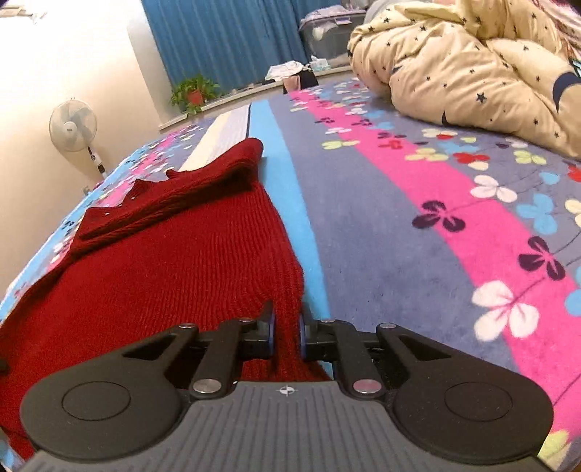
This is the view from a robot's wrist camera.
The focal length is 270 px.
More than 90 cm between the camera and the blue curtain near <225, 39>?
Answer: yes
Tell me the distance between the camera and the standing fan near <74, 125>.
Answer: roughly 142.7 cm
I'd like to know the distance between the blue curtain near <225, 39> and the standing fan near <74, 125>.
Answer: roughly 157.7 cm
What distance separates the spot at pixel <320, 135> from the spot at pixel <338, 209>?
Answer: roughly 35.8 cm
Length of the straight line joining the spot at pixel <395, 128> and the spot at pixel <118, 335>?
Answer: roughly 64.4 cm
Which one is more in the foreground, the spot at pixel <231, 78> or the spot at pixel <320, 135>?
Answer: the spot at pixel <320, 135>
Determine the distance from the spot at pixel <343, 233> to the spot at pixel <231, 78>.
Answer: roughly 261.8 cm
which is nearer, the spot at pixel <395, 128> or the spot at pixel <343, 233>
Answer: the spot at pixel <343, 233>
